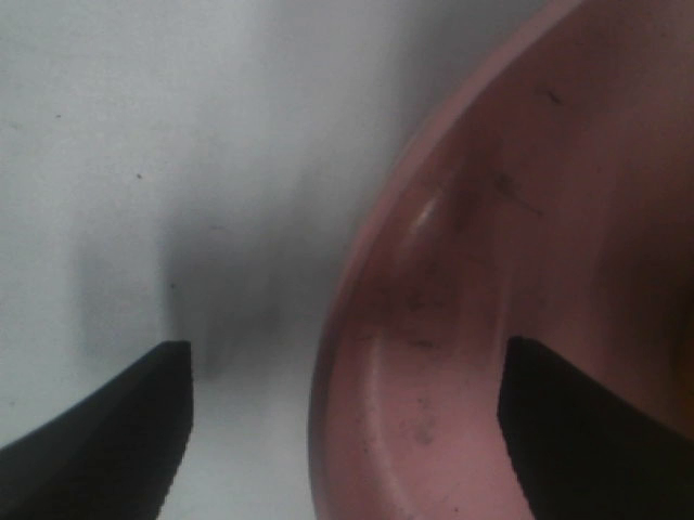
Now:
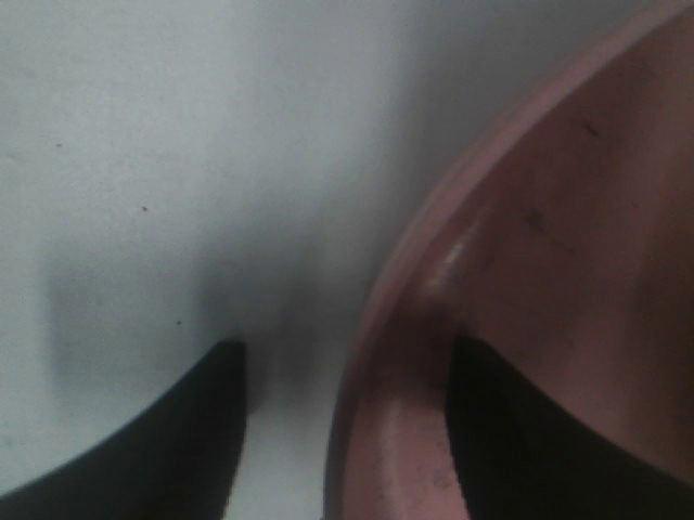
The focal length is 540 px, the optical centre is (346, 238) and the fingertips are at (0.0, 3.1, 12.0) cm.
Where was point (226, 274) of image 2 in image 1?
[216, 238]
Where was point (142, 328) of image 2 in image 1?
[144, 293]
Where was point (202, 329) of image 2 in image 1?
[194, 293]
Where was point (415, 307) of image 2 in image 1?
[388, 269]
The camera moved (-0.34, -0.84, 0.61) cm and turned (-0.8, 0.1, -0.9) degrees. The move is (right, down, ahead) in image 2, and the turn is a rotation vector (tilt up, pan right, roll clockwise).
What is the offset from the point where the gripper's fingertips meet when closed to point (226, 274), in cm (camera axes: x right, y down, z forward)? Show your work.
In image 1: (216, 238)
Lens distortion: small
Corrected for the turn = (216, 238) rotated by (0.8, -0.1, 0.9) degrees = (215, 228)
Disparity in y = 228 − 274 = -46 px
Pixels from centre = 228 − 238 = -10 px
Depth = (focal length × move down − pixels from centre × move ahead) / disparity = (540 × (-0.84) − (-10) × 0.61) / (-46) = (-453.6 − (-6.1)) / (-46) = -447.5 / (-46) = 9.7 cm
Right of the camera = (x − centre x) × depth / focal length = (226 − 346) × 9.7 / 540 = -2.2 cm
Down from the camera = (y − centre y) × depth / focal length = (274 − 238) × 9.7 / 540 = 0.6 cm
Offset = (right, down, depth) − fingertips = (-2.2, 0.6, 9.7) − (0.0, 3.1, 12.0) = (-2.2, -2.5, -2.3) cm
If I closed now, would that point be between the fingertips? no
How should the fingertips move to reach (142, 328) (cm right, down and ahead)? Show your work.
In image 1: (144, 293)
Lens distortion: small
Corrected for the turn = (144, 293) rotated by (0.8, -0.1, 0.9) degrees = (142, 282)
Disparity in y = 282 − 328 = -46 px
Pixels from centre = 282 − 238 = 44 px
Depth = (focal length × move down − pixels from centre × move ahead) / disparity = (540 × (-0.84) − 44 × 0.61) / (-46) = (-453.6 − 26.84) / (-46) = -480.44 / (-46) = 10.4 cm
Right of the camera = (x − centre x) × depth / focal length = (142 − 346) × 10.4 / 540 = -3.9 cm
Down from the camera = (y − centre y) × depth / focal length = (328 − 238) × 10.4 / 540 = 1.7 cm
Offset = (right, down, depth) − fingertips = (-3.9, 1.7, 10.4) − (0.0, 3.1, 12.0) = (-3.9, -1.4, -1.6) cm
If I closed now, would that point be between the fingertips? maybe
